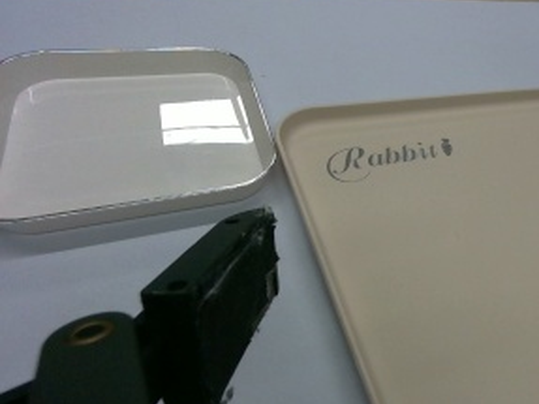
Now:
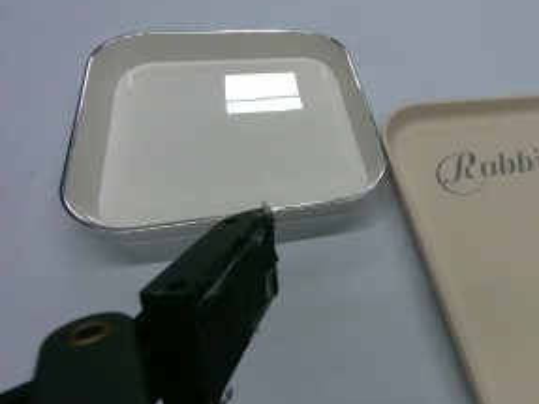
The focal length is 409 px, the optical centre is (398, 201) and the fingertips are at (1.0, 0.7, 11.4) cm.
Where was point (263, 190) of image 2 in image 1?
[162, 184]
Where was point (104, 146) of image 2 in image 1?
[0, 153]
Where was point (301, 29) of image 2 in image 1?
[203, 46]
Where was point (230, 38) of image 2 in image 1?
[133, 56]
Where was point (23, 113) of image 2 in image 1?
out of view
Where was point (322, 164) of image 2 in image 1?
[219, 161]
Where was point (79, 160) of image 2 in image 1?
out of view
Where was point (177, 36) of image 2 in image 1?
[79, 55]
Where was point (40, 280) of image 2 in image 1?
out of view
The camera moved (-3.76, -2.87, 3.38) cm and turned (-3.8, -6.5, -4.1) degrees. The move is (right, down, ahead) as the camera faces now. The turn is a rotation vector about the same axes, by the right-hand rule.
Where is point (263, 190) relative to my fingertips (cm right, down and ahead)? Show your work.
Match in image 1: (162, 184)
Lens distortion: small
Corrected for the turn = (162, 184) rotated by (3.8, 6.5, 4.1) degrees = (222, 144)
Shift in y = 144 - 190 = -46 px
Pixels from centre = 144 - 201 = -57 px
Depth = (focal length · move down - pixels from centre · move ahead) / shift = (409 · (-2.87) - (-57) · 3.38) / (-46) = (-1173.83 - (-192.66)) / (-46) = -981.17 / (-46) = 21.3 cm
Right of the camera = (x - centre x) · depth / focal length = (263 - 398) · 21.3 / 409 = -7.0 cm
Down from the camera = (y - centre y) · depth / focal length = (190 - 201) · 21.3 / 409 = -0.6 cm
Offset = (right, down, depth) - fingertips = (-7.0, -0.6, 21.3) - (1.0, 0.7, 11.4) = (-8.0, -1.3, 9.9) cm
Between the fingers? no
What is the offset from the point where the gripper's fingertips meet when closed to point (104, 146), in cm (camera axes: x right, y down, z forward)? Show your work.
Match in image 1: (0, 153)
Lens distortion: small
Corrected for the turn = (0, 153) rotated by (3.8, 6.5, 4.1) degrees = (83, 107)
Shift in y = 107 - 146 = -39 px
Pixels from centre = 107 - 201 = -94 px
Depth = (focal length · move down - pixels from centre · move ahead) / shift = (409 · (-2.87) - (-94) · 3.38) / (-39) = (-1173.83 - (-317.72)) / (-39) = -856.11 / (-39) = 22.0 cm
Right of the camera ≈ -16.0 cm
Down from the camera ≈ -2.9 cm
Offset = (right, down, depth) - fingertips = (-16.0, -2.9, 22.0) - (1.0, 0.7, 11.4) = (-17.0, -3.6, 10.6) cm
Between the fingers? no
